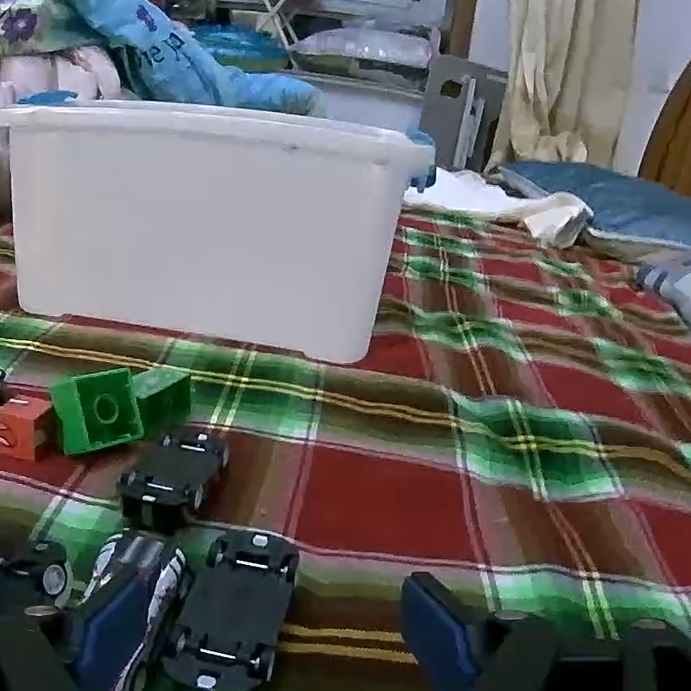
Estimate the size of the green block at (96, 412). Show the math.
Actual size ≈ 3.2 cm
Edge pixels: (88, 374), (105, 447)
Size in pixels = sqrt((105 - 88)^2 + (447 - 374)^2) = 75 px
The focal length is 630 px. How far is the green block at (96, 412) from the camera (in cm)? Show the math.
Distance from the camera = focal length * actual size / size in pixels = 630 * 3.2 / 75 = 26.9 cm
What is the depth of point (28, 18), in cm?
52.4
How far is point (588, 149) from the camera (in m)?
1.83
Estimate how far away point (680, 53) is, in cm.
132.3
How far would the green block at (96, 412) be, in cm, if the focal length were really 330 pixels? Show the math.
Distance from the camera = focal length * actual size / size in pixels = 330 * 3.2 / 75 = 14.1 cm
